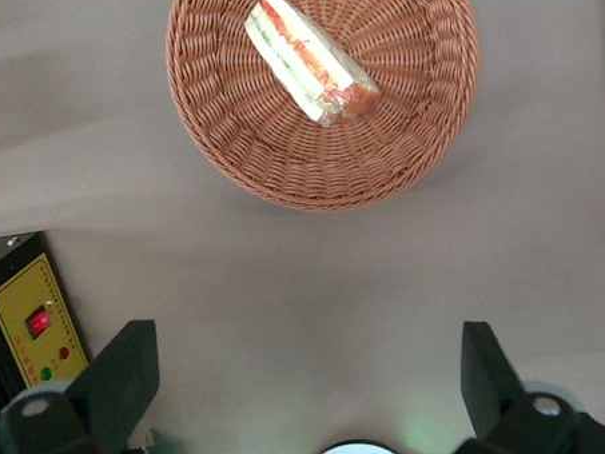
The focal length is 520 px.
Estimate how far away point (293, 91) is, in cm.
43.8
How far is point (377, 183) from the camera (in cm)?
52.5
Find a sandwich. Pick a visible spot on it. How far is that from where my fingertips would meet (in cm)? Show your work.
Where the fingertips would meet: pixel (313, 329), depth ~ 16.3 cm
Sandwich: pixel (313, 60), depth ~ 43.4 cm
Forward = object depth - fingertip depth = 43.4 - 16.3 = 27.1 cm
Right of the fingertips ~ -2.1 cm
Down from the fingertips ~ -13.8 cm
Total distance = sqrt(forward**2 + right**2 + down**2) = sqrt(27.1**2 + (-2.1)**2 + (-13.8)**2) = 30.5 cm
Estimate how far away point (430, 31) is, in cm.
51.2
